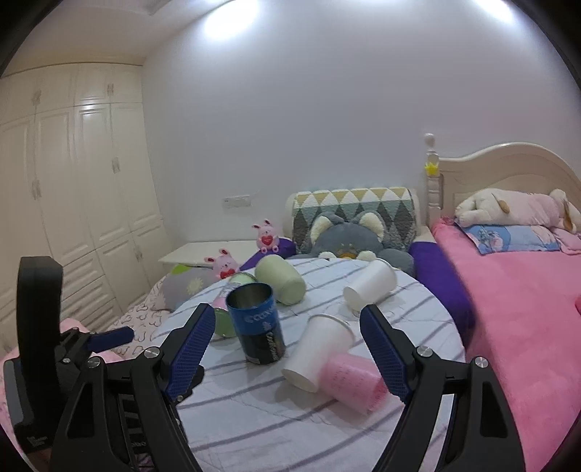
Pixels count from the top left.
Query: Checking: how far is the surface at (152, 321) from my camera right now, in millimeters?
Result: Roughly 1123 millimeters from the viewpoint.
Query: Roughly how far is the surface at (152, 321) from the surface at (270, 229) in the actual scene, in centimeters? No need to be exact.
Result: ~90 centimeters
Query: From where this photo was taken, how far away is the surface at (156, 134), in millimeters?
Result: Looks like 1580 millimeters.
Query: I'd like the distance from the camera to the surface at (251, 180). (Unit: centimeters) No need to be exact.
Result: Close to 144 centimeters.
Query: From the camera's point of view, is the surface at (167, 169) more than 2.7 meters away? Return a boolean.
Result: False
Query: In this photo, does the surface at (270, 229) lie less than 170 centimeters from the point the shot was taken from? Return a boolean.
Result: True
